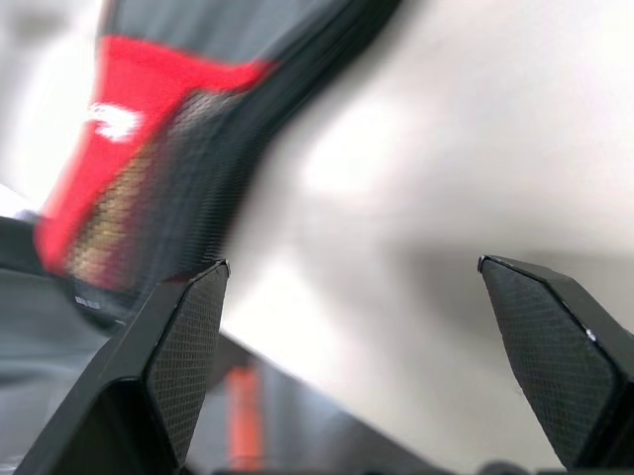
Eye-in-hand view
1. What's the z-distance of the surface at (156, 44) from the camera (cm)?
approximately 18.7 centimetres
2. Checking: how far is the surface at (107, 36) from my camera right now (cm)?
approximately 21.0 centimetres
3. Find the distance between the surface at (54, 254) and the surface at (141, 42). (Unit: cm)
approximately 11.4 centimetres
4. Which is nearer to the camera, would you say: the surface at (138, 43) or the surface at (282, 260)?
the surface at (282, 260)
